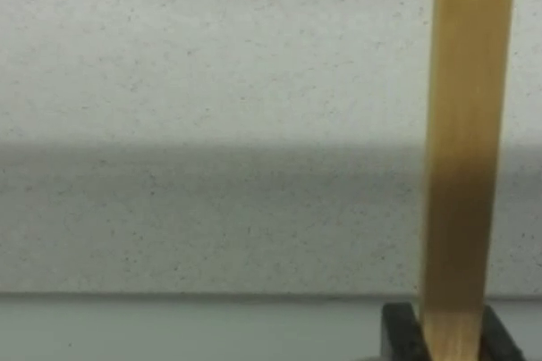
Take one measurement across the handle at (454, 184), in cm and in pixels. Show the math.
Real size ≈ 1.4 cm
Edges: (425, 183), (495, 187)
Apparent size = sqrt((495 - 425)^2 + (187 - 183)^2) = 70 px
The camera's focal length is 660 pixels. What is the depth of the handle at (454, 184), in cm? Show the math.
Distance from the camera = focal length * real size / apparent size = 660 * 1.4 / 70 = 13.2 cm
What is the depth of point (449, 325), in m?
0.15
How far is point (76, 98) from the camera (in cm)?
41.3
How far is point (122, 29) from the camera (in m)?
0.35
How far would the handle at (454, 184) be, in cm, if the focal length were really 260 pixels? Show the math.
Distance from the camera = focal length * real size / apparent size = 260 * 1.4 / 70 = 5.2 cm
